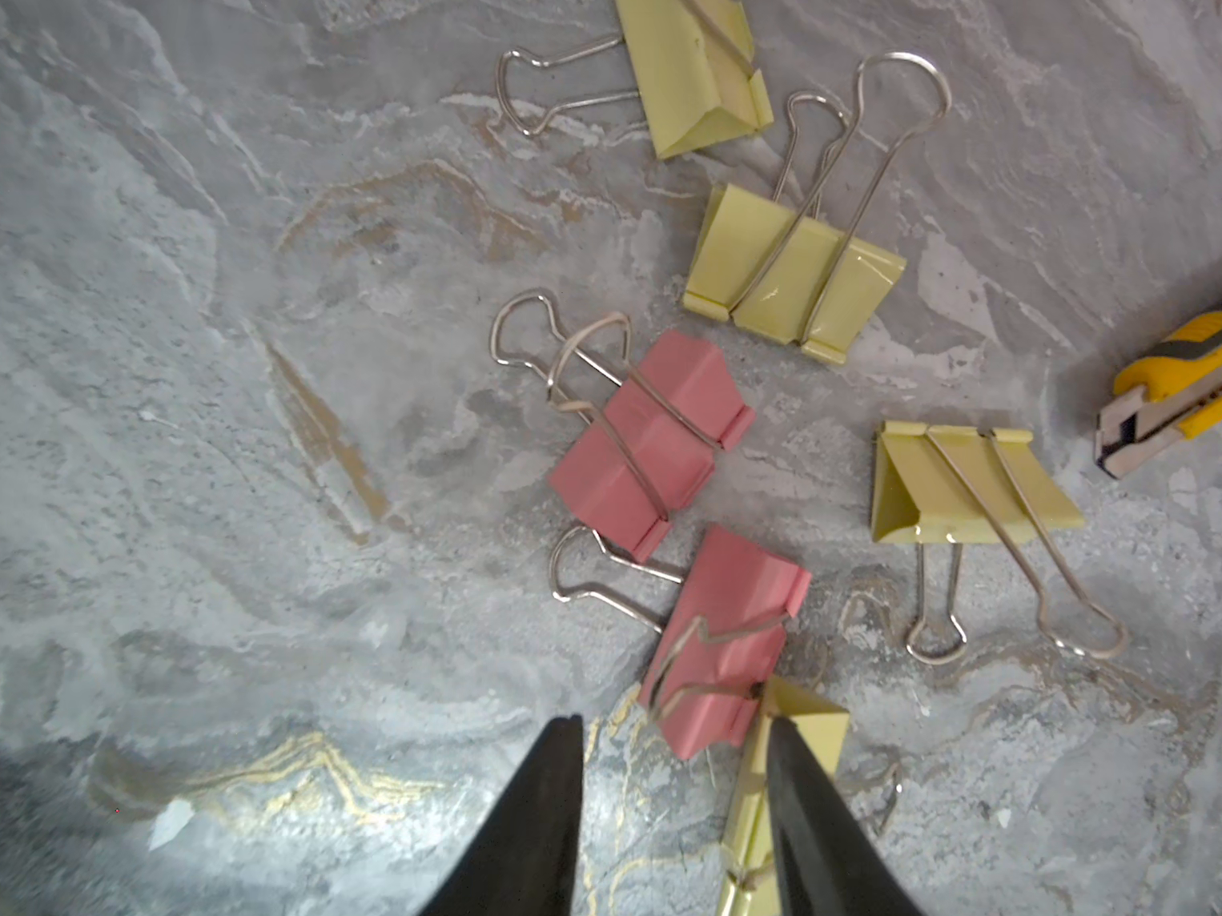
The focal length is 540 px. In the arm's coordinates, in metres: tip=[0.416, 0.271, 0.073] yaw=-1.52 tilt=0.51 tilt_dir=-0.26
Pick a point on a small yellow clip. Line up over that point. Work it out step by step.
Small yellow clip: at (750, 893)
Where the gripper would land: (642, 633)
Gap right in the image ~ 0.023 m
Gap up in the image ~ -0.050 m
Image right, in the arm's axes = (cos(yaw), sin(yaw)) = (cos(-1.52), sin(-1.52)) = (0.051, -0.999)
Image up, in the arm's axes = (-sin(yaw), cos(yaw)) = (0.999, 0.051)
Move = gap right * image right + gap up * image up = 0.023 * (0.051, -0.999) + (-0.050) * (0.999, 0.051) = (-0.049, -0.026) m
New position = tip + move = (0.416, 0.271) + (-0.049, -0.026) = (0.367, 0.245) m
Length of the move = sqrt((-0.049)**2 + (-0.026)**2) = 0.055 m
Lined up before the move (within 0.02 m)? 0.055 >= 0.02, so no
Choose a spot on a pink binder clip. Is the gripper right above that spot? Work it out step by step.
Pink binder clip: at (745, 590)
Where the gripper would land: (642, 633)
Gap right in the image ~ 0.024 m
Gap up in the image ~ 0.016 m
Image right, in the arm's axes = (cos(yaw), sin(yaw)) = (cos(-1.52), sin(-1.52)) = (0.051, -0.999)
Image up, in the arm's axes = (-sin(yaw), cos(yaw)) = (0.999, 0.051)
Move = gap right * image right + gap up * image up = 0.024 * (0.051, -0.999) + 0.016 * (0.999, 0.051) = (0.017, -0.023) m
New position = tip + move = (0.416, 0.271) + (0.017, -0.023) = (0.433, 0.248) m
Length of the move = sqrt(0.017**2 + (-0.023)**2) = 0.029 m
Lined up (within 0.02 m)? 0.029 >= 0.02, so no
